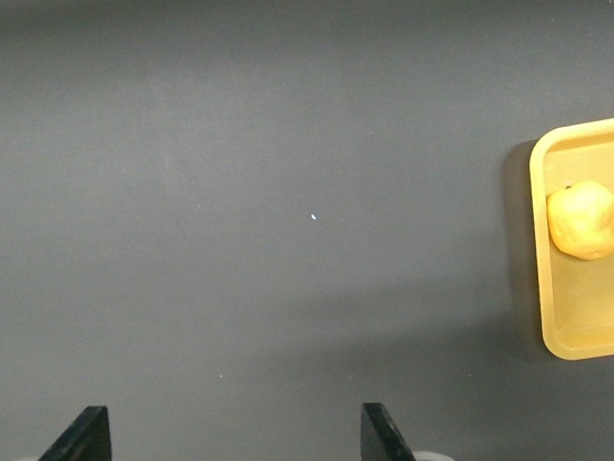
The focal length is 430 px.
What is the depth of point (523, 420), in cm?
52.4
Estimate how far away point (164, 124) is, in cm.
49.4
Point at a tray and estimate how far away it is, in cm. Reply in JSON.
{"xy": [572, 322], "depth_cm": 50.3}
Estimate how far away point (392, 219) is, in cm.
50.0
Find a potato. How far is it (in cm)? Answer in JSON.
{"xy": [583, 219], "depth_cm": 45.0}
